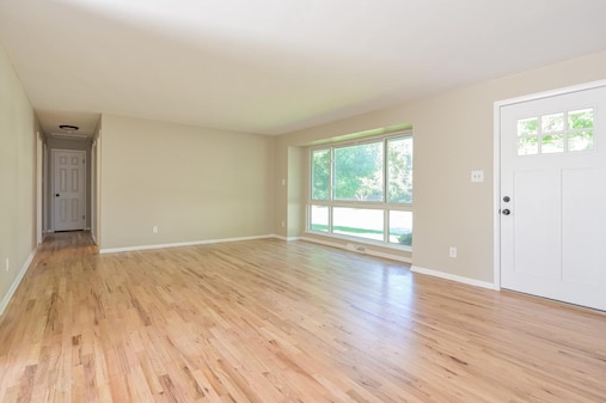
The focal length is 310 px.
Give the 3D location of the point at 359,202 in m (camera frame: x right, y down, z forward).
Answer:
(1.04, 0.01, 5.78)

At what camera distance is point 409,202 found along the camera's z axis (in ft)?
16.2

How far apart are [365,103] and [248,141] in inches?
125

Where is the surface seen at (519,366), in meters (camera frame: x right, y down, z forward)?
(1.35, 1.03, 2.00)

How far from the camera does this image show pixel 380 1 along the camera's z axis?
6.61ft

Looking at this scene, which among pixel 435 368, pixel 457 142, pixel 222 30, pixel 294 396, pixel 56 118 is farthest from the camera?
pixel 56 118

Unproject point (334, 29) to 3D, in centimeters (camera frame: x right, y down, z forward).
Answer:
(24, -134, 236)

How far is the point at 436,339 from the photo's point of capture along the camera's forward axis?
233cm

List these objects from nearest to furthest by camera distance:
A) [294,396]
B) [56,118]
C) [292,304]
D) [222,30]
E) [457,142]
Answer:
1. [294,396]
2. [222,30]
3. [292,304]
4. [457,142]
5. [56,118]

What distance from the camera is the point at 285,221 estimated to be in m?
6.90

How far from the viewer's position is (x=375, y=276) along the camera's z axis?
401 centimetres

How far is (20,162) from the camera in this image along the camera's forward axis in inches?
142

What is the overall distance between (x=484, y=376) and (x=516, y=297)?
185 centimetres

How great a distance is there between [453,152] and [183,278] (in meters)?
3.71

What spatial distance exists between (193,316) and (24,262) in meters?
3.04

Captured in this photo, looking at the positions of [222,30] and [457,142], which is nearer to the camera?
[222,30]

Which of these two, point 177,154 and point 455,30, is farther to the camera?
point 177,154

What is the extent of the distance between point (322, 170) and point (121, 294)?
14.8 feet

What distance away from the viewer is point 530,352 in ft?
7.15

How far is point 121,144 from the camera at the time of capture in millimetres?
5262

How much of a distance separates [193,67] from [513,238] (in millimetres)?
3879

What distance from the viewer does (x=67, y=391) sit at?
1617 millimetres
